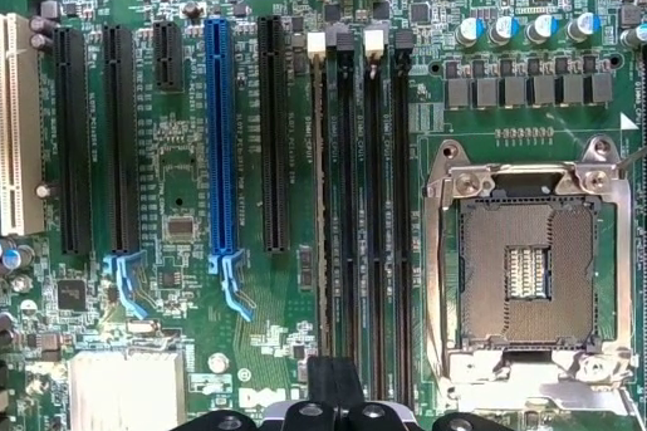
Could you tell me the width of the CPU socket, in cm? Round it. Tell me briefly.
The true width of the CPU socket is 8 cm.
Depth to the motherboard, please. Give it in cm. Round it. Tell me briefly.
From the lens, the motherboard is about 20 cm away.
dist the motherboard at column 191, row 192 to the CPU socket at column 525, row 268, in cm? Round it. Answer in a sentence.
A string stretched from the motherboard to the CPU socket would measure 13 cm.
